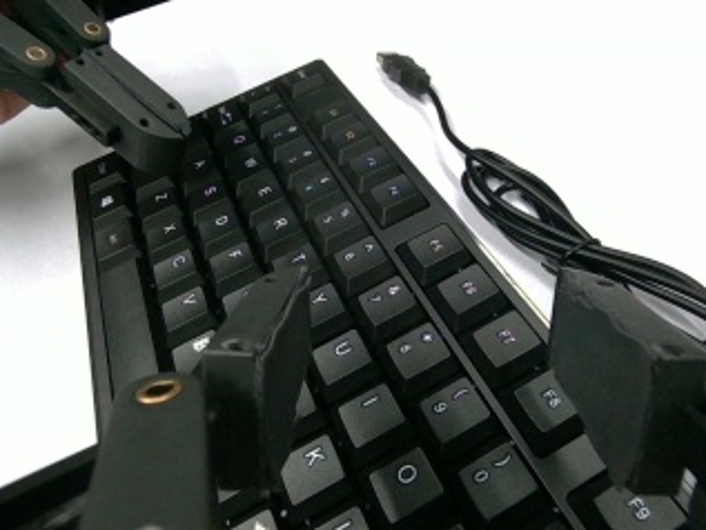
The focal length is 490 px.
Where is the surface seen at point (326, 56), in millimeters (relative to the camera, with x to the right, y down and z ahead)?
(-15, -118, 275)

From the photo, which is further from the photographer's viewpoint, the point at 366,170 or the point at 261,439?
the point at 366,170

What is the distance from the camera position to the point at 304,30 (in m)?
0.298

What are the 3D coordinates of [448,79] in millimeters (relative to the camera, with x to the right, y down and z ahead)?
(49, -94, 242)

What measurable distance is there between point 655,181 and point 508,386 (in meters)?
0.111

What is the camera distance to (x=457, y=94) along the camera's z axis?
0.762ft

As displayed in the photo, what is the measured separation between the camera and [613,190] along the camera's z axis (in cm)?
17.8

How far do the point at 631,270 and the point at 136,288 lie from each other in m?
0.163

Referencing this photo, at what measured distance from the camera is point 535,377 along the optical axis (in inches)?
4.70

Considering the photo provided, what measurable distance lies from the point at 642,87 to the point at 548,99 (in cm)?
4.1

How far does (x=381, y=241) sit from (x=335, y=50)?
0.540 feet

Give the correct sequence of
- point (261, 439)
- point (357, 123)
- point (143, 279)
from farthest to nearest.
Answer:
point (357, 123) → point (143, 279) → point (261, 439)

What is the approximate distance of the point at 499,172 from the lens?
0.589 ft

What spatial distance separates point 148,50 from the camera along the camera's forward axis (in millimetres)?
317

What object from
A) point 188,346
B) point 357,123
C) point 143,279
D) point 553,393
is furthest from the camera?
point 357,123

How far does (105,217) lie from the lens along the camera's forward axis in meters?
0.198

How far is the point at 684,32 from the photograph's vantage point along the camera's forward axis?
228 millimetres

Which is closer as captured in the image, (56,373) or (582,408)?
(582,408)

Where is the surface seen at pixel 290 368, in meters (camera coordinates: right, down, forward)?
(-0.010, 0.017, 0.083)

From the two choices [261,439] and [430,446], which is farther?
[430,446]

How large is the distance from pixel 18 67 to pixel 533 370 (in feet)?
0.593

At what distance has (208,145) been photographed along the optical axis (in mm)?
213

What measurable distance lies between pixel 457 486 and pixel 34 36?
0.676 feet
